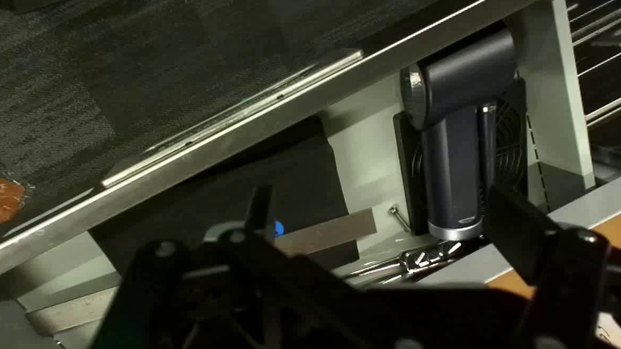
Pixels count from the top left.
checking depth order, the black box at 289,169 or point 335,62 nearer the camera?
point 335,62

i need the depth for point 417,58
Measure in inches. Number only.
9.9

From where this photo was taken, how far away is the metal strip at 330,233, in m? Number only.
0.333

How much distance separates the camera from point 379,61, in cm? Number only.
24.4

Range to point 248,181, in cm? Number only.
30.5

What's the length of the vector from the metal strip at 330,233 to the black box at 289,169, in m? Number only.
0.070

